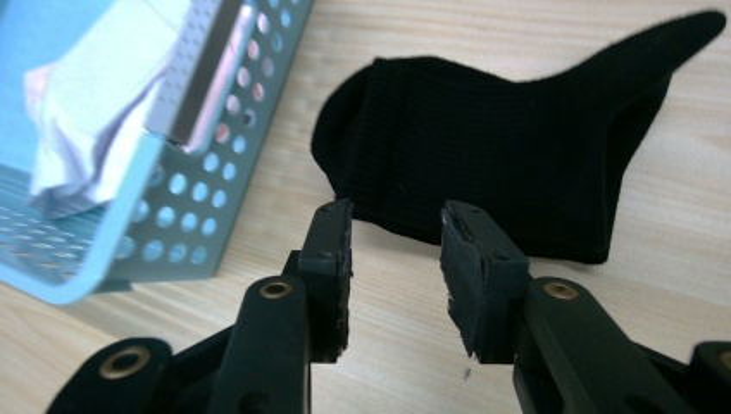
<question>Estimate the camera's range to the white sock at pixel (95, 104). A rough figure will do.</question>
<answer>9 in.</answer>
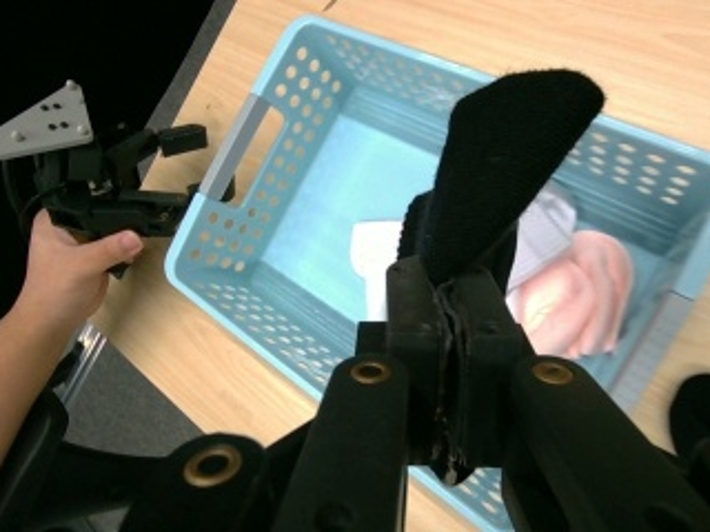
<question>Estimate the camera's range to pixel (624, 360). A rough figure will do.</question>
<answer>9 in.</answer>
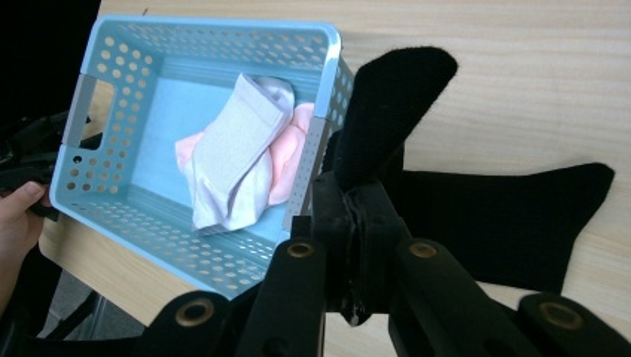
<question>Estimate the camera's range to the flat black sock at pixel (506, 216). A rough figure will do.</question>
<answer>9 in.</answer>
